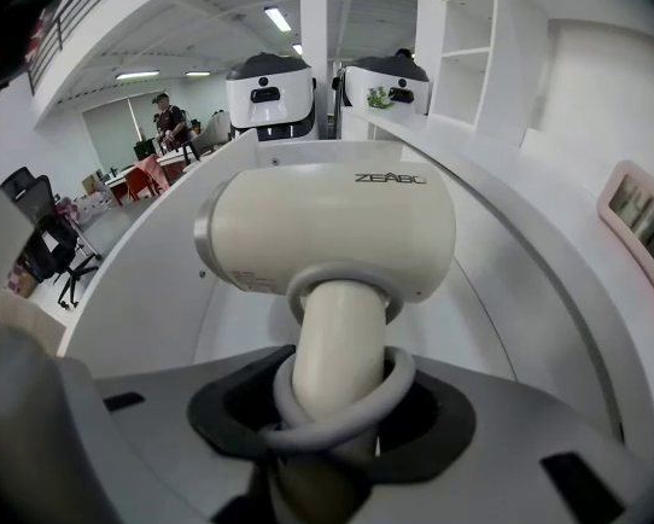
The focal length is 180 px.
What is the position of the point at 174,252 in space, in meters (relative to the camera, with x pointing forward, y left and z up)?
(0.119, 0.120, 0.007)

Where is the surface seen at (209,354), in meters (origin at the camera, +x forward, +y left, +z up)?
(0.127, 0.098, -0.076)

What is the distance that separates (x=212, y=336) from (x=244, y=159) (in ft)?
0.845

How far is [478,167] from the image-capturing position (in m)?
0.084

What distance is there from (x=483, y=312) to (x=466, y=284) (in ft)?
0.120

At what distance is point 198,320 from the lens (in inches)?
5.56

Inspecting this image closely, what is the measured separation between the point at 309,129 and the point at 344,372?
4.128 ft

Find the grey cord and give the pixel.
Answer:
[397, 385]

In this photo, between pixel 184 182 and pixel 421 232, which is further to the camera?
pixel 184 182

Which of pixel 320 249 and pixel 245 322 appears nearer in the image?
pixel 320 249

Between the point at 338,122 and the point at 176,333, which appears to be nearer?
the point at 176,333

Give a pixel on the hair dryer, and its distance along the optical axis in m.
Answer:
[336,231], 0.075 m

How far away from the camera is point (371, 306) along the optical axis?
0.075 m

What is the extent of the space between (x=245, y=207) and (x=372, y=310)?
7.5 centimetres

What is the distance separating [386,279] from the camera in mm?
76

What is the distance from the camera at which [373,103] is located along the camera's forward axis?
65.3cm

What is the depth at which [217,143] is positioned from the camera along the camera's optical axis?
1.326 metres

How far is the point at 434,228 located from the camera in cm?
6.9

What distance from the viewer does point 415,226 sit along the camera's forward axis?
0.227ft
